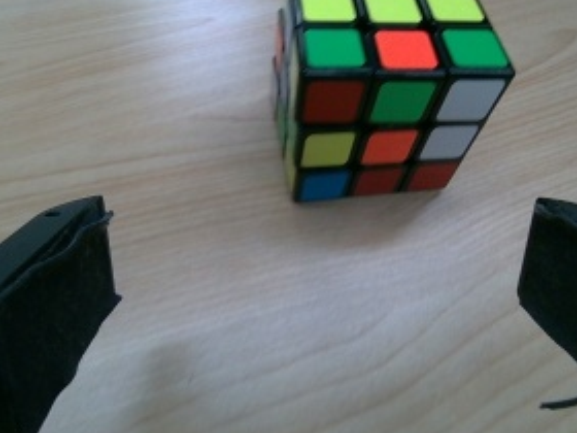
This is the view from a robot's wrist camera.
Q: Depth check: is the puzzle cube at x=390, y=79 in front of pixel x=534, y=77 from the camera's point of view? Yes or no?
A: yes
Q: In terms of distance from the camera, does pixel x=277, y=120 exceed pixel x=495, y=398? Yes or no?
A: yes
Q: Where along the depth axis is pixel x=163, y=353, counting from the camera? Tell me briefly.
A: Relative to the camera, pixel x=163, y=353 sits at a depth of 12.8 centimeters.
Q: Between pixel x=81, y=386 and pixel x=485, y=252, how much farther out is the latter? Tell me briefly.
A: Behind pixel x=81, y=386, at a greater camera distance, sits pixel x=485, y=252, by 3.2 centimeters.
